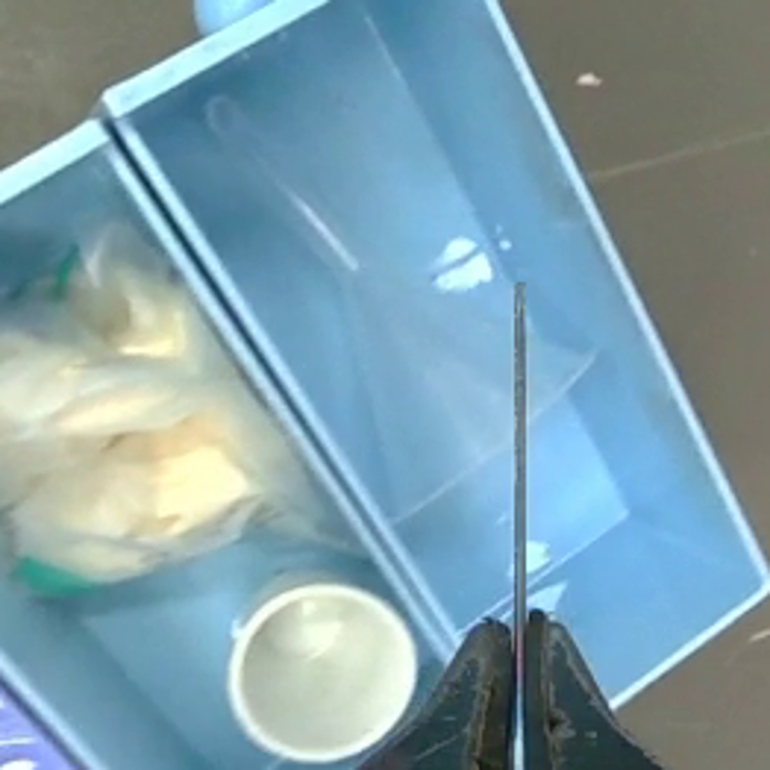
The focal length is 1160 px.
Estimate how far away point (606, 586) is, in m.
0.31
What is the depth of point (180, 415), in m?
0.25
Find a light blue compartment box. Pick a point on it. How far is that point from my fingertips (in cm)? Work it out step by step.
Where the fingertips would meet: at (520, 660), depth ≈ 14.9 cm
Light blue compartment box: at (357, 163), depth ≈ 28.5 cm
Ahead = object depth - fingertip depth = 28.5 - 14.9 = 13.6 cm
Right of the fingertips ≈ -4.4 cm
Down from the fingertips ≈ -10.4 cm
Straight-line distance = √(ahead² + right² + down²) = √(13.6² + (-4.4)² + (-10.4)²) = 17.7 cm
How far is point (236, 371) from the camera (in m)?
0.26
